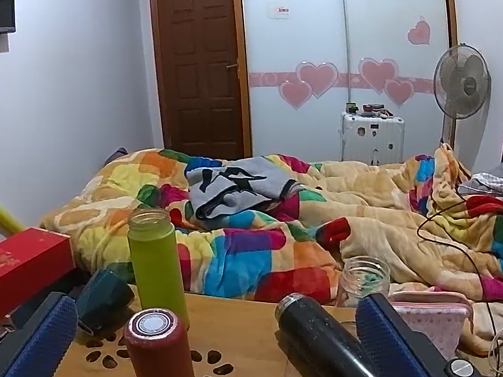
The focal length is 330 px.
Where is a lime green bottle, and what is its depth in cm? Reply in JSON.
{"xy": [153, 249], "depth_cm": 40.2}
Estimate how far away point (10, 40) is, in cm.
137.6
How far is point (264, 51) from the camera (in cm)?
214.9
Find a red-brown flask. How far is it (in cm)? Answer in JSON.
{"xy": [156, 336], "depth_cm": 28.3}
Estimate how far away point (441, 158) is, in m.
0.905
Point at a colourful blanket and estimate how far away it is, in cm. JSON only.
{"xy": [404, 214], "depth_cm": 85.6}
